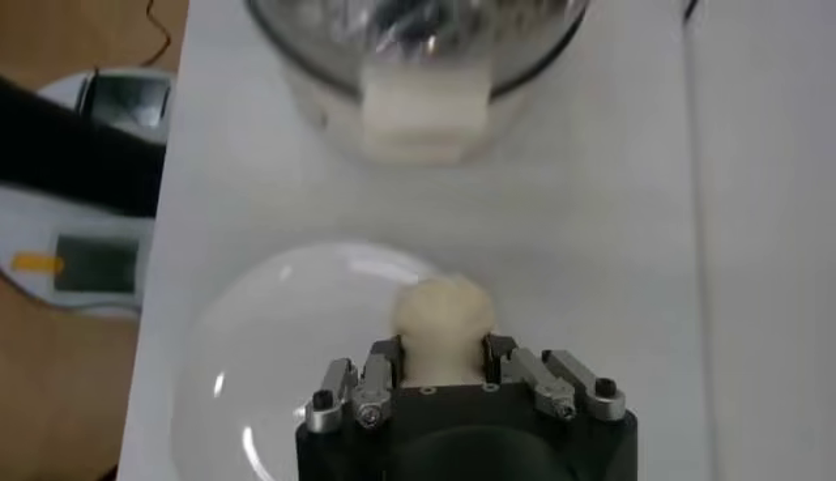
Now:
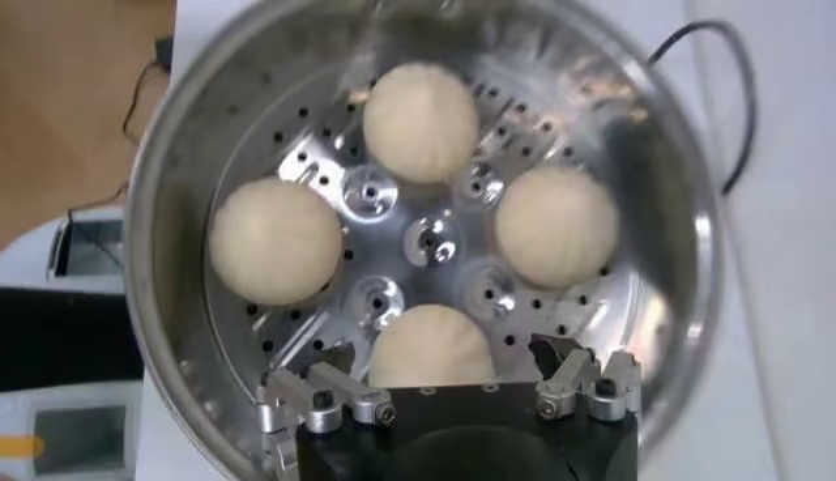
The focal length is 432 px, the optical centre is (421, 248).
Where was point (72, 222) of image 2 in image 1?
[98, 76]
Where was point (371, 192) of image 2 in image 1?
out of view
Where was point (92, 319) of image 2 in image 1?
[115, 148]
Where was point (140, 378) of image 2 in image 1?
[153, 217]
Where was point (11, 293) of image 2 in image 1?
[47, 102]
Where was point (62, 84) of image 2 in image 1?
out of view
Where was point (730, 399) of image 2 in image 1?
[670, 188]
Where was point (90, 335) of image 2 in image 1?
[113, 161]
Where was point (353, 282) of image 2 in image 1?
out of view
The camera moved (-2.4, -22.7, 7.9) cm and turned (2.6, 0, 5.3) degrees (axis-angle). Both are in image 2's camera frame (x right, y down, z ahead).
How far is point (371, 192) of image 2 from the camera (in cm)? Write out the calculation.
Same point in image 1: out of view, so can't triangulate
Depth by eye ≈ 28.8 cm
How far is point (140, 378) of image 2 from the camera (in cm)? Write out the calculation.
Same point in image 1: (153, 217)
Lens distortion: small
Without the rotation = (153, 217) rotated by (-2.6, 0, -5.3) degrees = (152, 261)
Shift in y = 261 - 378 = -117 px
Pixels from centre = 261 - 248 = 13 px
Depth = (focal length * move down - pixels from centre * move ahead) / shift = (432 * (-22.7) - 13 * 7.9) / (-117) = (-9806.4 - 102.7) / (-117) = -9909.1 / (-117) = 84.7 cm
